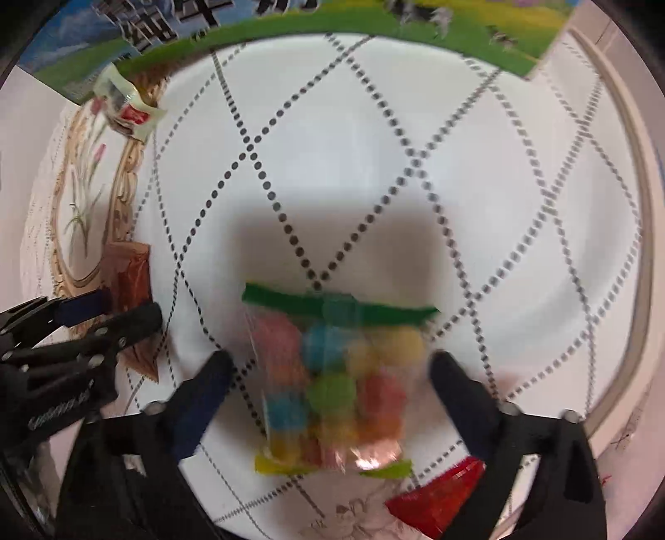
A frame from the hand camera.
Give me the depth of the point at (437, 365). (in centimetres) Leave out the unit.
Answer:
7.7
Give me the depth of the point at (531, 209). (in centimetres) Leave out the unit.
Answer:
6.7
Give me the depth of the point at (445, 443). (in centimetres) Leave out the unit.
Answer:
7.9
Give me the depth of the point at (422, 152). (in centimetres) Leave out the unit.
Answer:
7.2
Give me the depth of the point at (448, 254). (in centimetres) Leave out the unit.
Answer:
7.4
